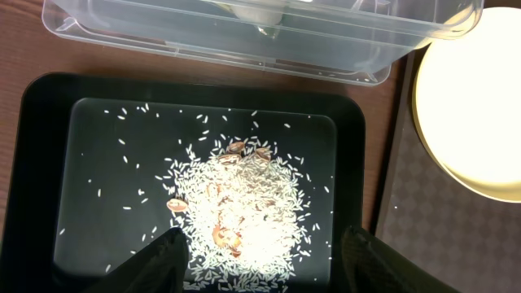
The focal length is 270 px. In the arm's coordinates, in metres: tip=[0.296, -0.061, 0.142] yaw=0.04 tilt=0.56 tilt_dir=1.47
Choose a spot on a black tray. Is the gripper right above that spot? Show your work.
Black tray: pixel (33, 261)
Where the gripper would land: (247, 200)
Offset right in the picture ≈ -0.175 m
Offset up in the picture ≈ -0.049 m
Picture right, in the arm's axes = (cos(yaw), sin(yaw)) = (cos(0.04), sin(0.04)) = (0.999, 0.040)
Picture up, in the arm's axes = (-sin(yaw), cos(yaw)) = (-0.040, 0.999)
Move = offset right × picture right + offset up × picture up = -0.175 × (0.999, 0.040) + (-0.049) × (-0.040, 0.999) = (-0.173, -0.056) m
Target = tip + move = (0.296, -0.061) + (-0.173, -0.056) = (0.123, -0.117) m
Distance to move = √((-0.173)² + (-0.056)²) = 0.182 m
Lined up (within 0.02 m)? 0.182 ≥ 0.02, so no
